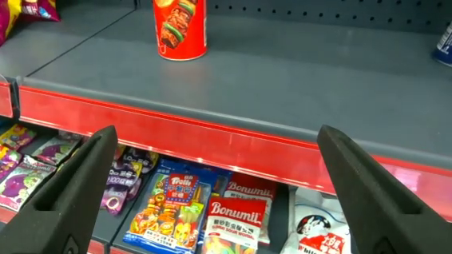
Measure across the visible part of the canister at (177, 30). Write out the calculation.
True size ≈ 5.9 cm
Endpoints: (156, 30), (205, 30)
Size in the image = 205 - 156 = 49 px
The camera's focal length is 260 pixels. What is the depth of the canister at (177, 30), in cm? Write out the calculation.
Depth = focal length × true size / size in the image = 260 × 5.9 / 49 = 31.3 cm
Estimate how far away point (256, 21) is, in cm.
43.6
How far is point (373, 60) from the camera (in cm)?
32.9
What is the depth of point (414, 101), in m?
0.261
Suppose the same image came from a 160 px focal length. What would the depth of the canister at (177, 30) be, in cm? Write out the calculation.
Depth = focal length × true size / size in the image = 160 × 5.9 / 49 = 19.3 cm
